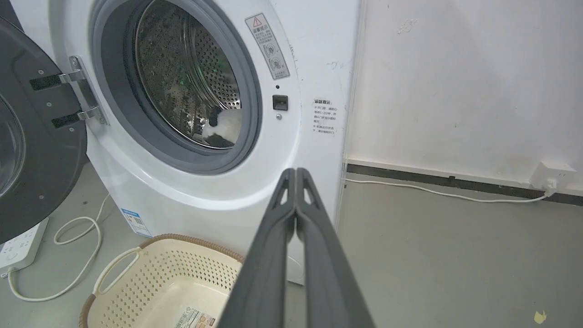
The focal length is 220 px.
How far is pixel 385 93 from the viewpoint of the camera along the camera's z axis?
2.399ft

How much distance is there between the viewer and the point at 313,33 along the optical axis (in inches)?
10.30

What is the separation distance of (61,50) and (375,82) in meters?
0.79

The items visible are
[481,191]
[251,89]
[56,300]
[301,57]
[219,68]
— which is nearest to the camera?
[301,57]

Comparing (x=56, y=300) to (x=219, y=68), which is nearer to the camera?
(x=219, y=68)

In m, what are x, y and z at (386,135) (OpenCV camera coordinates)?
(0.335, -0.158, 0.800)

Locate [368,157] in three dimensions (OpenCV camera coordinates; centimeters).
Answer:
(29.5, -8.4, 86.4)

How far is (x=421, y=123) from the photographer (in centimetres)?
74.5

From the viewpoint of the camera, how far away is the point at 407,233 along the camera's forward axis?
0.70 m

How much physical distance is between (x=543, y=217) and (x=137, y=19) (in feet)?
4.08

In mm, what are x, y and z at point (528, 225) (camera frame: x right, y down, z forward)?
(763, 151, 692)

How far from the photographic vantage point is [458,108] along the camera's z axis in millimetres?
690

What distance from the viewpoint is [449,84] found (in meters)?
0.66

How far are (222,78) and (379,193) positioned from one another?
662mm

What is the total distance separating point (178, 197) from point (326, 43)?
45.3cm

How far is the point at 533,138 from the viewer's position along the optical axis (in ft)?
2.19

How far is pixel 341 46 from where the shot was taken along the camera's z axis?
0.26m

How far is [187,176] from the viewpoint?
495mm

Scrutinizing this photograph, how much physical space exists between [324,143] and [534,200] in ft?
3.01

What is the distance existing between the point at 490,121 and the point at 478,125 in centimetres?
3.4

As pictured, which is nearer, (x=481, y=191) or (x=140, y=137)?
(x=140, y=137)

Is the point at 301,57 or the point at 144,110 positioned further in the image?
the point at 144,110

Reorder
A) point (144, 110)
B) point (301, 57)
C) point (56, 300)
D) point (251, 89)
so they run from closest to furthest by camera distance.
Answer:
point (301, 57)
point (251, 89)
point (144, 110)
point (56, 300)
